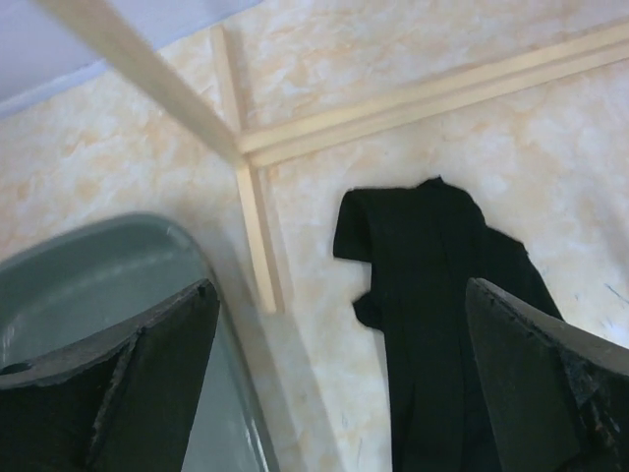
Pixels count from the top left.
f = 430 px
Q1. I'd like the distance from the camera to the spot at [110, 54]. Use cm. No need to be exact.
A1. 21 cm

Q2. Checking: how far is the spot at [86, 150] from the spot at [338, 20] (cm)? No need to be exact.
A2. 28 cm

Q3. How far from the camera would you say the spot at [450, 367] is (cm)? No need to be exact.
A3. 29 cm

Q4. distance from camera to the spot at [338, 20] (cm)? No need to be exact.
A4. 40 cm

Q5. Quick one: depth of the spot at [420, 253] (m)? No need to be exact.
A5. 0.31 m

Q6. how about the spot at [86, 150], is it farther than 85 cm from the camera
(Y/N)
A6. N

